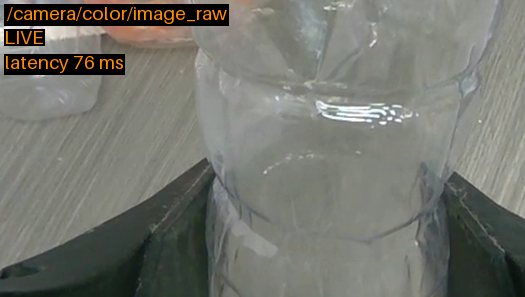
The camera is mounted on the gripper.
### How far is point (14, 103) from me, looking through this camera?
The depth is 363 millimeters.

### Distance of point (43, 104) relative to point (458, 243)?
Somewhere around 320 millimeters.

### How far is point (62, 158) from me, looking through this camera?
About 374 millimeters.

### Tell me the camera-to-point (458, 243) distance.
Looks like 103 millimeters.

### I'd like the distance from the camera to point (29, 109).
The depth is 372 millimeters.

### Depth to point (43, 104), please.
Approximately 366 millimeters.

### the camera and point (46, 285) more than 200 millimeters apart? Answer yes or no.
no

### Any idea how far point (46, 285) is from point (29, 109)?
I'd say 332 millimeters.

